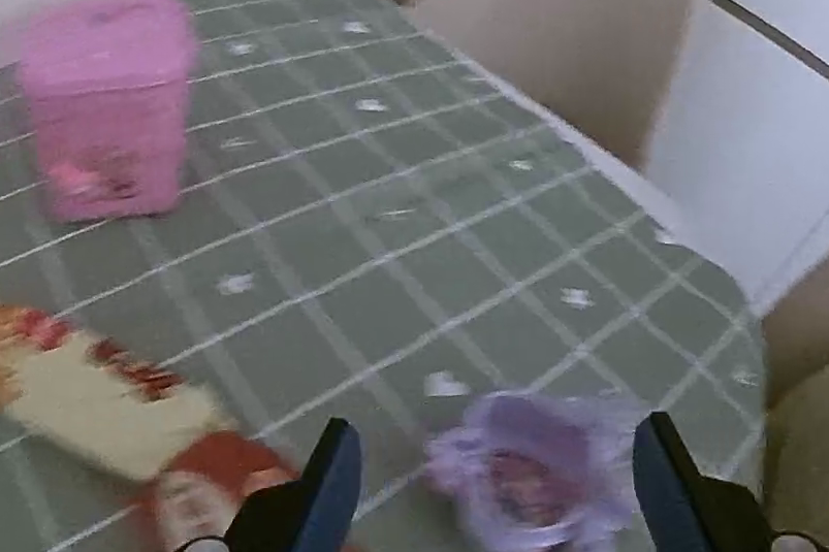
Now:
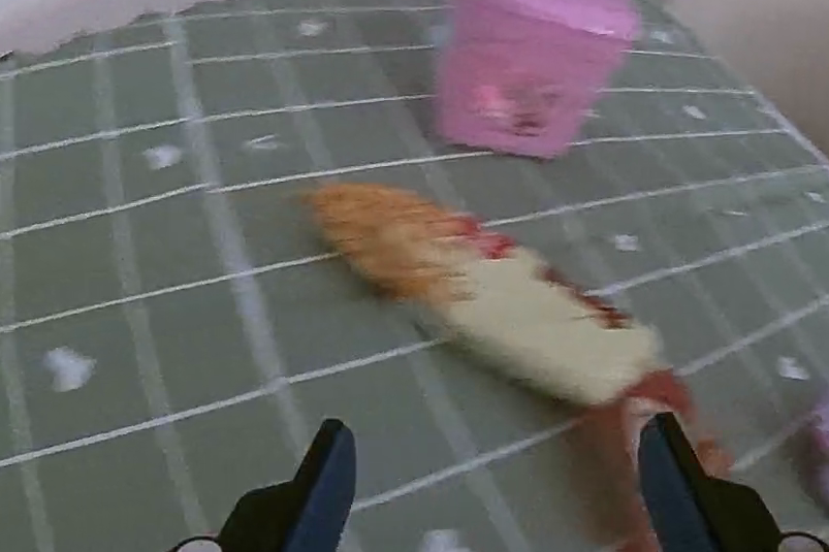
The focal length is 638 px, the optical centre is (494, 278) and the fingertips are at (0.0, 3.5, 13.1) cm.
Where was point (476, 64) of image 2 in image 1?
[41, 150]
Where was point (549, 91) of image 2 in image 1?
[119, 154]
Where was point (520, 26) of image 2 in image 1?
[55, 106]
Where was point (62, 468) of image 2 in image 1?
out of view
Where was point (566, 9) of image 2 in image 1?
[91, 71]
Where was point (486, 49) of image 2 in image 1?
[44, 133]
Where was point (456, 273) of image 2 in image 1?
[11, 373]
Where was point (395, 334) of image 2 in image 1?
out of view
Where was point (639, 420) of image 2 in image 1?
[172, 497]
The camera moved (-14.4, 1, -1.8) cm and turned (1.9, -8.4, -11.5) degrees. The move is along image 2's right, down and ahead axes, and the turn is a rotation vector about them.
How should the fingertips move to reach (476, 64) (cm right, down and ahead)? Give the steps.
Same point in image 1: (41, 150)
Lens distortion: too large to triangulate
Depth ≈ 27.3 cm
Right of the camera ≈ -0.8 cm
Down from the camera ≈ -9.5 cm
Offset = (right, down, depth) - fingertips = (-0.8, -9.5, 27.3) - (0.0, 3.5, 13.1) = (-0.8, -13.0, 14.2) cm
Between the fingers? no
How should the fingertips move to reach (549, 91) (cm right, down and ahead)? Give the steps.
Same point in image 1: (119, 154)
Lens distortion: too large to triangulate
Depth ≈ 28.4 cm
Right of the camera ≈ 2.6 cm
Down from the camera ≈ -8.6 cm
Offset = (right, down, depth) - fingertips = (2.6, -8.6, 28.4) - (0.0, 3.5, 13.1) = (2.6, -12.1, 15.3) cm
Between the fingers? no
